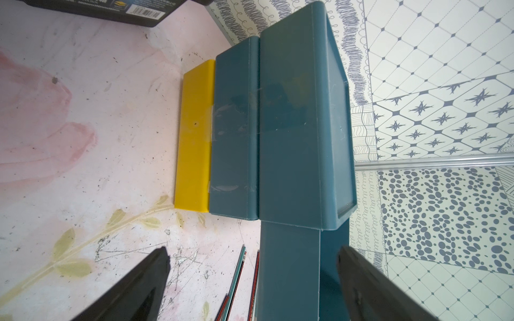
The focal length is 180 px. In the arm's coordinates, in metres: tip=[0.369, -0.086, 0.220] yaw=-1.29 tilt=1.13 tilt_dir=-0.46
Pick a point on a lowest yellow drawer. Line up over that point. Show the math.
Lowest yellow drawer: at (193, 162)
Where the gripper would land: (109, 231)
Gap right in the picture ≈ 0.065 m
Gap up in the picture ≈ 0.081 m
Picture right, in the arm's axes = (cos(yaw), sin(yaw)) = (cos(-1.29), sin(-1.29)) = (0.277, -0.961)
Picture up, in the arm's axes = (-sin(yaw), cos(yaw)) = (0.961, 0.277)
Move = gap right × picture right + gap up × picture up = 0.065 × (0.277, -0.961) + 0.081 × (0.961, 0.277) = (0.096, -0.040) m
Goal = tip + move = (0.369, -0.086) + (0.096, -0.040) = (0.465, -0.126) m
Length of the move = √(0.096² + (-0.040)²) = 0.104 m
Lined up to begin with (within 0.02 m)? 0.104 ≥ 0.02, so no
